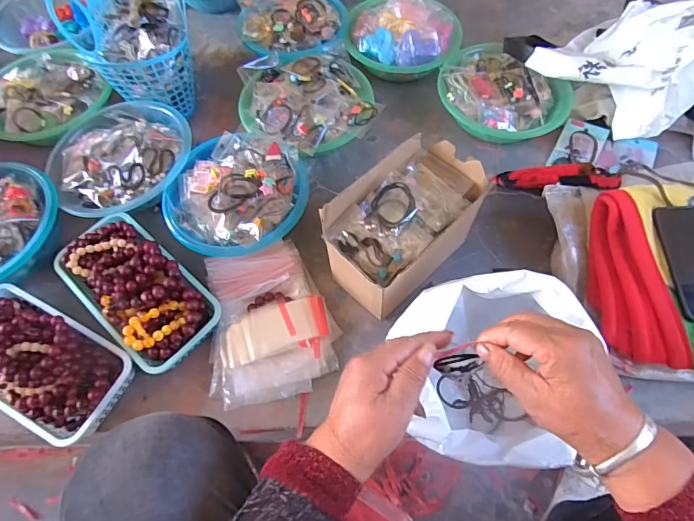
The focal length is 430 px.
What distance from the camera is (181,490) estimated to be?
0.338 meters

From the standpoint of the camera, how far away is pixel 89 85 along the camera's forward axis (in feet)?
2.656

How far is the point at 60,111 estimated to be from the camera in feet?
2.581

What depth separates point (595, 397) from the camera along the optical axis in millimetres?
285

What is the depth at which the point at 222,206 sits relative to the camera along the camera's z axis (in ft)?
2.211

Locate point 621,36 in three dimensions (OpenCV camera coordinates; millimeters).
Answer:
(523, -428, 786)

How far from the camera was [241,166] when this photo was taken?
0.693m

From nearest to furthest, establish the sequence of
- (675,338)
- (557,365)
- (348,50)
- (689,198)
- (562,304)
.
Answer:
(557,365) < (562,304) < (675,338) < (689,198) < (348,50)

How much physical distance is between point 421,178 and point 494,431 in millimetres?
352

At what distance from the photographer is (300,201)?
2.206 ft

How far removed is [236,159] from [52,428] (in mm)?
444

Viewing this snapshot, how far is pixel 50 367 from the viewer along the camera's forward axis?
55.4 cm

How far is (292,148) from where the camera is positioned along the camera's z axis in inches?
27.67

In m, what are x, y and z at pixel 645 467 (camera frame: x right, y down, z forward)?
(0.191, 0.131, 0.279)

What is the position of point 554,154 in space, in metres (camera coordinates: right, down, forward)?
(0.385, -0.197, 0.780)

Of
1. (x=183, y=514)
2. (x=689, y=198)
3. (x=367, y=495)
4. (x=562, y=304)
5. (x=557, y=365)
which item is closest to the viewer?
(x=557, y=365)

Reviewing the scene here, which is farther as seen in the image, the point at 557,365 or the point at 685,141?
the point at 685,141

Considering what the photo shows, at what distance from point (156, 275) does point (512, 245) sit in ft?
1.800

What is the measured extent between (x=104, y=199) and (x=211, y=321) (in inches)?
10.48

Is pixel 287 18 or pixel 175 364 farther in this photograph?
pixel 287 18

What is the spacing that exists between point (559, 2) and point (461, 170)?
2.368 feet

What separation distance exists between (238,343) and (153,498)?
312mm

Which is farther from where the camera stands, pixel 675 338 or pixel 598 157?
pixel 598 157
